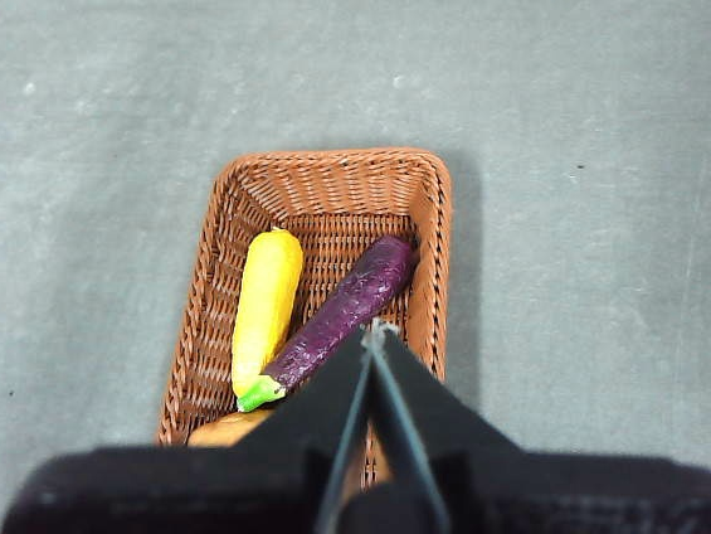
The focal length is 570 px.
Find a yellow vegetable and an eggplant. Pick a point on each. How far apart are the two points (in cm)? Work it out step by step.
Yellow vegetable: at (274, 257), depth ≈ 43.7 cm
Eggplant: at (381, 272), depth ≈ 42.4 cm
Gap across the image ≈ 8.3 cm
Depth gap = 43.7 - 42.4 = 1.3 cm
Total distance = √(gap across the image² + depth gap²) = √(8.3² + 1.3²) = 8.4 cm
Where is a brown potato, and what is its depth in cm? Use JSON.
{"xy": [227, 430], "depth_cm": 37.7}
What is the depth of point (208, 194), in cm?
54.1
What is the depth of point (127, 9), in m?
0.66
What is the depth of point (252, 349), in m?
0.41
